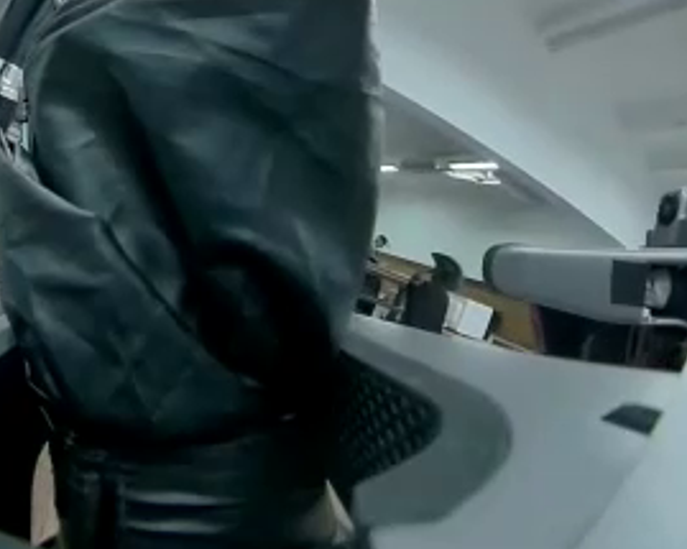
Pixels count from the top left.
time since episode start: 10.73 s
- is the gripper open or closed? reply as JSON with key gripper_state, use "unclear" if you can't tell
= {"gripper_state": "unclear"}
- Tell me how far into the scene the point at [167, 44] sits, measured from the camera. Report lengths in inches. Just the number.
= 2.3
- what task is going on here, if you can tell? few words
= can't tell from this view
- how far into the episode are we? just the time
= 10.73 s
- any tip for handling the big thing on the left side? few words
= soft and creased, pinch a fold gently
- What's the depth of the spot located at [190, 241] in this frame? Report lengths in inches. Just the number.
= 2.8
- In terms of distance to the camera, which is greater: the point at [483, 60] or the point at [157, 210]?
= point at [483, 60]
